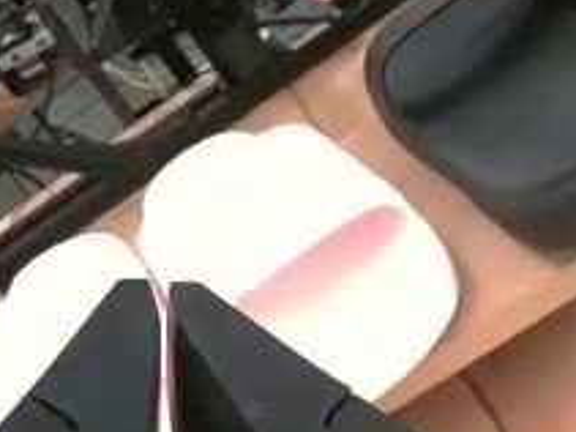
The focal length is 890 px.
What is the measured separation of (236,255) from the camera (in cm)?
35.2

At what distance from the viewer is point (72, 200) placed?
0.786 m

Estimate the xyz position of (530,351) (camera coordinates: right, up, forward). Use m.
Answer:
(0.089, -0.050, 0.367)

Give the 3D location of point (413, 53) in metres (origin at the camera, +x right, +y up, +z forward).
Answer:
(0.059, 0.080, 0.453)

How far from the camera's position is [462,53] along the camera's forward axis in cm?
42.1

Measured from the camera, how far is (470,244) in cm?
36.0

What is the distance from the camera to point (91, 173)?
29.81 inches

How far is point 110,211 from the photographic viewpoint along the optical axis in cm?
76.9

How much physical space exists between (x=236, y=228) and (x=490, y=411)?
117 millimetres

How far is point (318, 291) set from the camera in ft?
1.099

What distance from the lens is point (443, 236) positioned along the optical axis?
1.237ft

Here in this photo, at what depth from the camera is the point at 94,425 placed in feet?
0.220

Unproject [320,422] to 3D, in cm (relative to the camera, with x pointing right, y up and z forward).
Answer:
(0.2, -1.6, 7.3)
